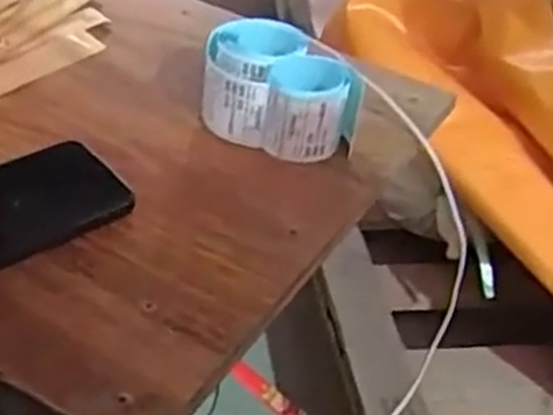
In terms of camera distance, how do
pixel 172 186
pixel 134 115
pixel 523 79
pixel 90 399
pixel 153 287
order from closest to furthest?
pixel 90 399 → pixel 153 287 → pixel 172 186 → pixel 134 115 → pixel 523 79

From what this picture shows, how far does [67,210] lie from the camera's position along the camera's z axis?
1.669 feet

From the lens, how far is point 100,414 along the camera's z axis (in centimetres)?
40.4

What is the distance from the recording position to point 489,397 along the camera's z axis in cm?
111.6

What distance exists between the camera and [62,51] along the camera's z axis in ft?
2.147

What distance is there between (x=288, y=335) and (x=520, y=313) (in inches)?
13.07

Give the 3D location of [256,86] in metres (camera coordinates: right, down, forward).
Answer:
(-0.014, -0.081, 0.570)

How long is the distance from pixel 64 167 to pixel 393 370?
27.70 inches

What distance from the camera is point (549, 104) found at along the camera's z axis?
44.91 inches

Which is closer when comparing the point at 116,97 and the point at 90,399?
the point at 90,399

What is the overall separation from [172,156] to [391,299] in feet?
2.443

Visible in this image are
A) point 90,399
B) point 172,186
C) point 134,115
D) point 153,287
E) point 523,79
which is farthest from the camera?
point 523,79

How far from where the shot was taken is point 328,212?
542 mm

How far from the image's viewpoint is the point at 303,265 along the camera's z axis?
51.2 centimetres

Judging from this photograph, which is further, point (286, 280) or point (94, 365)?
point (286, 280)

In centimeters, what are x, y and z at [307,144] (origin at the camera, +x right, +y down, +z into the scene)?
(2.1, -4.3, 57.8)

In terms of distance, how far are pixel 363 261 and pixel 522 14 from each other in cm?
44.5

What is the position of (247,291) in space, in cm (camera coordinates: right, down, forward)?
(-1.7, 4.8, 48.6)

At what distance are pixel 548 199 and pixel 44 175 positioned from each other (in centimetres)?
73.7

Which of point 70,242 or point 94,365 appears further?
point 70,242

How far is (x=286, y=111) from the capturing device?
22.50 inches

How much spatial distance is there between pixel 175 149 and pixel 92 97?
9.0cm

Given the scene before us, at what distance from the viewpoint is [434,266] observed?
131.7cm
